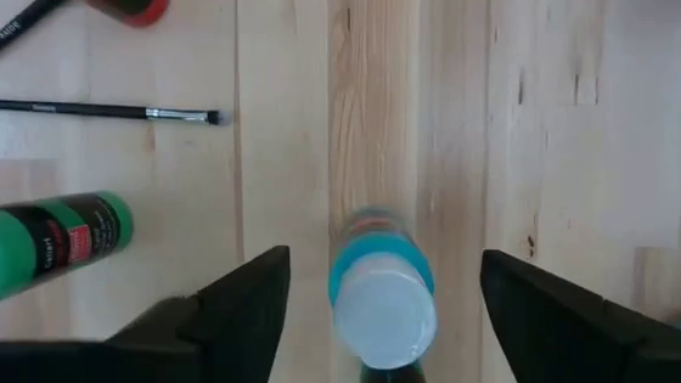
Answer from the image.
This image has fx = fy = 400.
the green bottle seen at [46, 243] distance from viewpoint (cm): 14.9
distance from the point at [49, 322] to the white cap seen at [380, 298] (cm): 20.0
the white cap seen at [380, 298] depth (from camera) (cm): 10.8
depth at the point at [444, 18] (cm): 18.7
